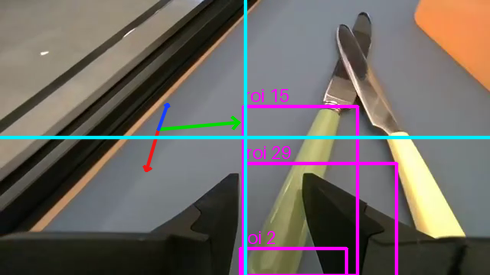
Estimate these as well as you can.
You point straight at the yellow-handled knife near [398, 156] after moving 6.8cm to the right and 0.4cm up.
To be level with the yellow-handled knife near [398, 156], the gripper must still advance 2.0cm.
